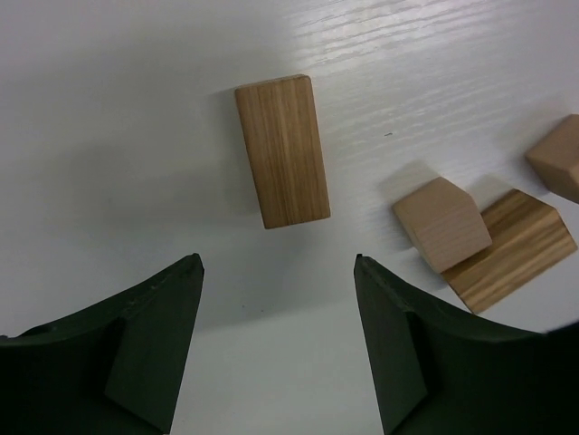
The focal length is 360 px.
Ignoring left-right and up-down, how far ahead of the fingers along the gripper's pointing direction is the long light-brown wooden block @ [531, 237]?
(1) 1.0 cm (2) 2.1 cm
Answer:
(2) 2.1 cm
In this wrist-cam shot, is the long light-brown wooden block @ [531, 237] right of the fingers?
(1) Yes (2) No
Answer:
(1) Yes
